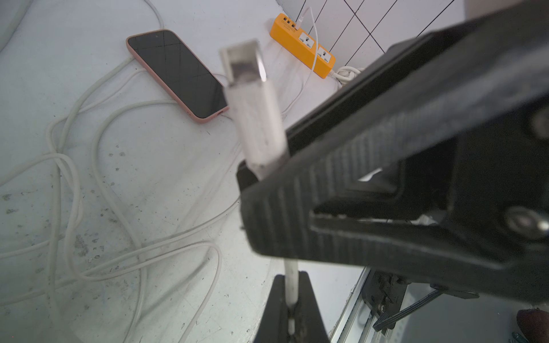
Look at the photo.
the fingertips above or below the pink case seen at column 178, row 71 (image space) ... Below
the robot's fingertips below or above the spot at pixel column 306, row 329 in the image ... Above
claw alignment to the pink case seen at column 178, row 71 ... Left: 6.0 in, then up: 3.3 in
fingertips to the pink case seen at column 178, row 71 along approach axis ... 9.6 in
